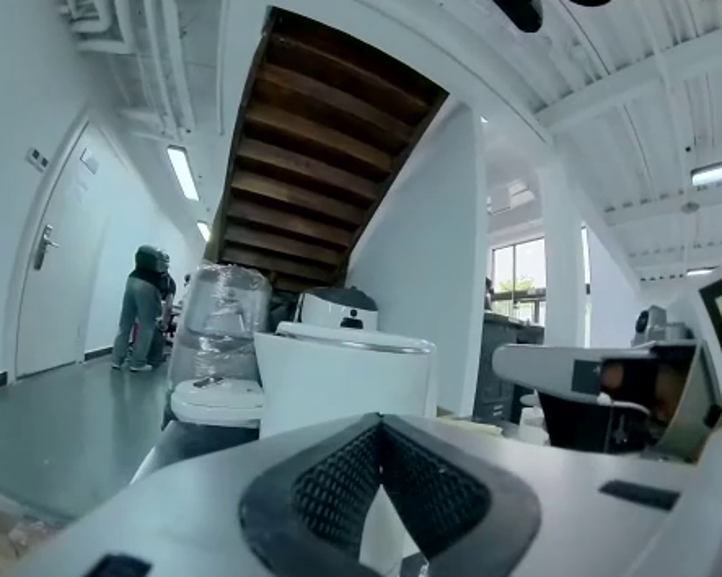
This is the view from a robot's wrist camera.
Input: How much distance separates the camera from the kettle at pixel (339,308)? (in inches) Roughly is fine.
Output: The depth is 64 in.
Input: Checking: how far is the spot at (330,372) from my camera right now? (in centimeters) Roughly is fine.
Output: About 15 cm from the camera.
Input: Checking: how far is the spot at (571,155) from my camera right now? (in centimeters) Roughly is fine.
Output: Maybe 163 cm.
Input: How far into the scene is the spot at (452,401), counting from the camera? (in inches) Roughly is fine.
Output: I'd estimate 45 in.
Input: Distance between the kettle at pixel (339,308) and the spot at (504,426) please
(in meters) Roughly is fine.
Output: 1.17 m
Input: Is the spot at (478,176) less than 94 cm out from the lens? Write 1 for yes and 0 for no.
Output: 0
